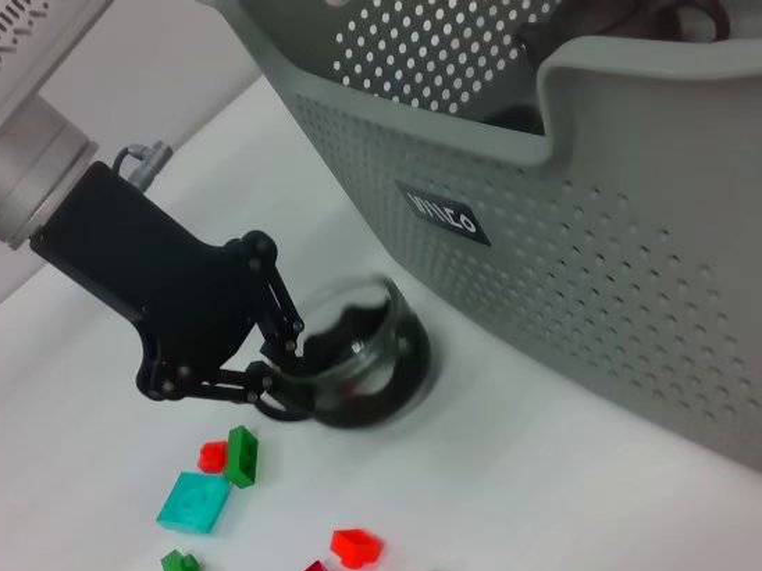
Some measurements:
Operator: Horizontally in the camera view, the space between the small red block at (x=359, y=548) and the teal block at (x=195, y=503) lies on which side of the teal block at (x=195, y=503), left or right?
Robot: Right.
Operator: Is a leftward sweep from the image centre the one that risks meeting the grey-green storage bin at (x=615, y=270)?
Robot: No.
Operator: If the photo were rotated 180 degrees, would the teal block at (x=195, y=503) be to the right or left of the small red block at (x=359, y=548)?
Robot: Right.
